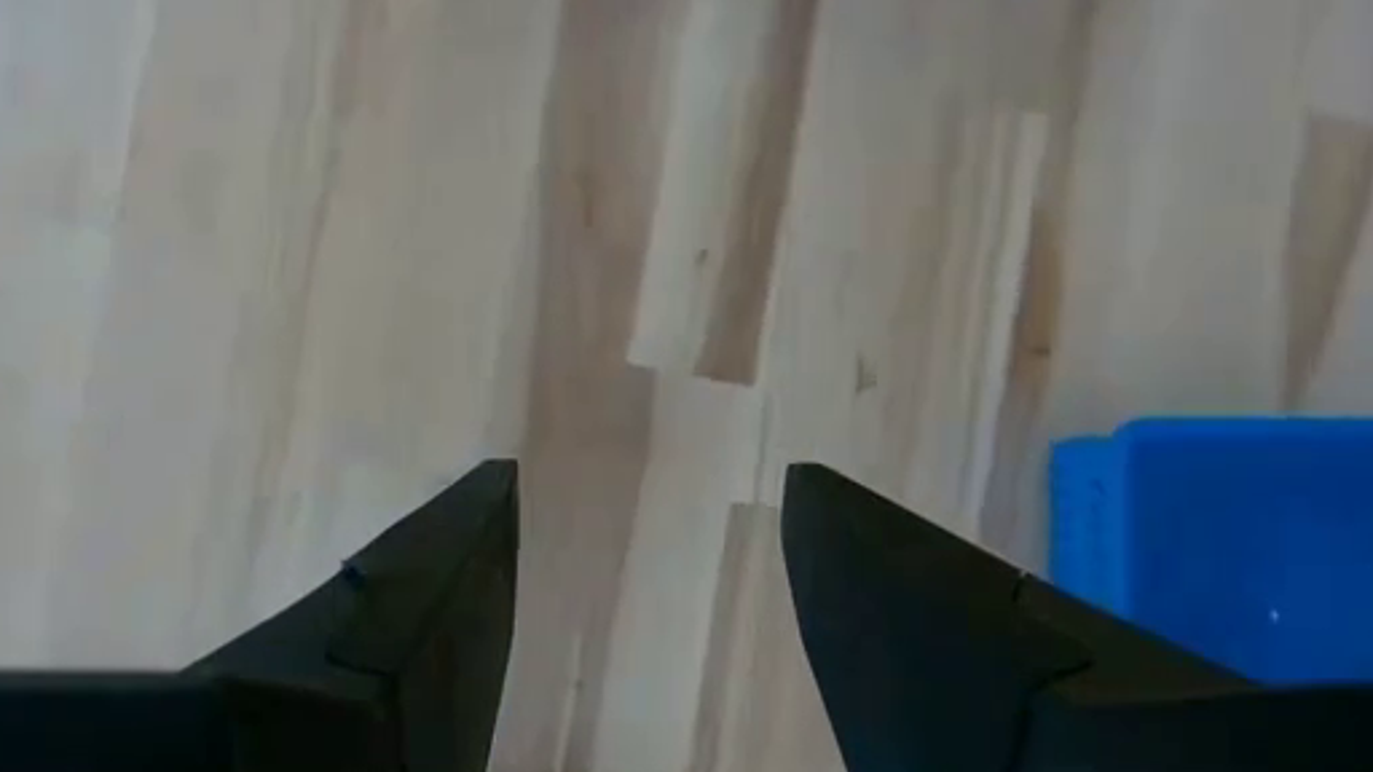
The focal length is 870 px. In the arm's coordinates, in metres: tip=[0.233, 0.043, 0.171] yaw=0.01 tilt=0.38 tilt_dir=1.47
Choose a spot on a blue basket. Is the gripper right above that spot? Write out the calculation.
Blue basket: at (1245, 529)
Spot straight below the gripper: (597, 425)
Gap right in the image ≈ 0.234 m
Gap up in the image ≈ -0.040 m
Image right, in the arm's axes = (cos(yaw), sin(yaw)) = (cos(0.01), sin(0.01)) = (1.000, 0.010)
Image up, in the arm's axes = (-sin(yaw), cos(yaw)) = (-0.010, 1.000)
Move = gap right * image right + gap up * image up = 0.234 * (1.000, 0.010) + (-0.040) * (-0.010, 1.000) = (0.234, -0.038) m
Goal = tip + move = (0.233, 0.043) + (0.234, -0.038) = (0.467, 0.005) m
Length of the move = sqrt(0.234^2 + (-0.038)^2) = 0.237 m
Lined up (within 0.02 m)? 0.237 >= 0.02, so no
